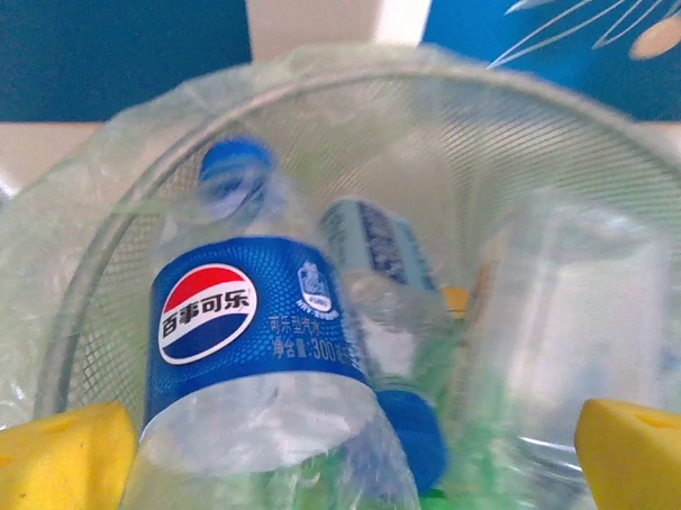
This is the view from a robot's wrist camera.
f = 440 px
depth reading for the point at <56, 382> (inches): 5
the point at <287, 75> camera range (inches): 7
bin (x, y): <492, 136>
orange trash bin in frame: false
